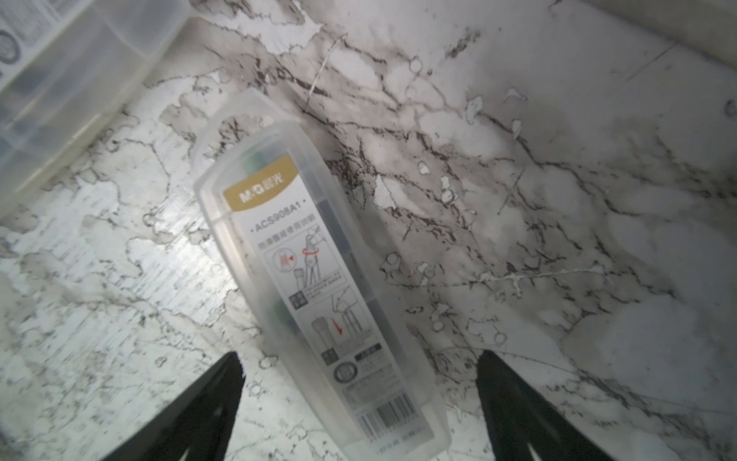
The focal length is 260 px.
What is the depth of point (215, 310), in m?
0.106
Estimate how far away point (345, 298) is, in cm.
8.9
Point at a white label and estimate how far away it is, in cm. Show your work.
Location: (282, 226)
Endpoints: (306, 340), (366, 305)
Span in pixels = √((366 − 306)² + (340 − 305)²) = 69 px
Physical span ≈ 2.4 cm
Depth = focal length × physical span / span in pixels = 260 × 2.4 / 69 = 9.0 cm
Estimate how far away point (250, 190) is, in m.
0.082
